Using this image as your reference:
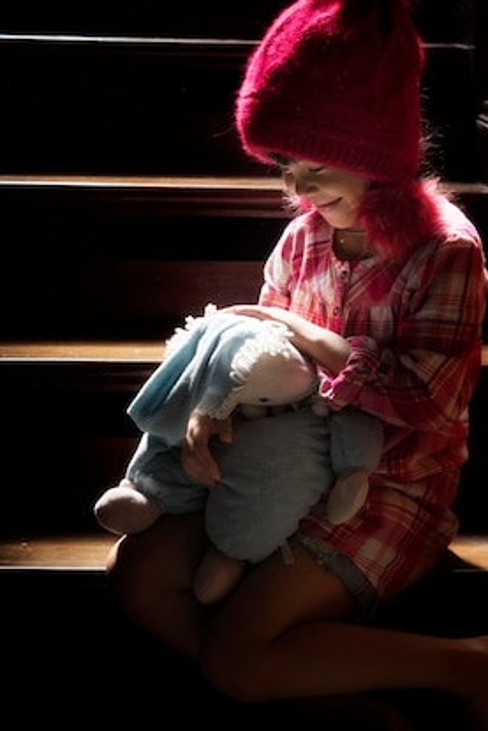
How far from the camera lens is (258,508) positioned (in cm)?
183

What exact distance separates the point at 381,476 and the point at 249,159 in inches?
33.9

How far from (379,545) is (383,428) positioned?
0.48ft

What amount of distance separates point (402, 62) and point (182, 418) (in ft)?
1.65

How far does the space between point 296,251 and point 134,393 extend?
0.35 meters

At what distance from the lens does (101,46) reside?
8.35 ft

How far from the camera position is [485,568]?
203cm

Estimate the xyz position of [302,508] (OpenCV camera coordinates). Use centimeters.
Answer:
(7, 17, 183)

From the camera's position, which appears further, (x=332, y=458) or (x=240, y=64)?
(x=240, y=64)

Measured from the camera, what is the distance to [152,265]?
2416mm

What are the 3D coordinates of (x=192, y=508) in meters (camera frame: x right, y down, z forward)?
(-0.06, 0.18, 1.90)

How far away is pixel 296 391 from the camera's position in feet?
6.02

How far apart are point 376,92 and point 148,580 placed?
0.66m

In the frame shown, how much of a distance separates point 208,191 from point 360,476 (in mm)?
717

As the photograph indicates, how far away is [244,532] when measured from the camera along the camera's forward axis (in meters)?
1.83

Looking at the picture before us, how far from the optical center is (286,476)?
182 cm

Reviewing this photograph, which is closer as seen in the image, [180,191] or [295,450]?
[295,450]

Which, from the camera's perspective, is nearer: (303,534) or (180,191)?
(303,534)

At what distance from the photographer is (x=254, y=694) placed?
1811 millimetres

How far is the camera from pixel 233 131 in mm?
2584

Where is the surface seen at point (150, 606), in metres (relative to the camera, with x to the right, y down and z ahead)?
(-0.12, 0.30, 1.89)
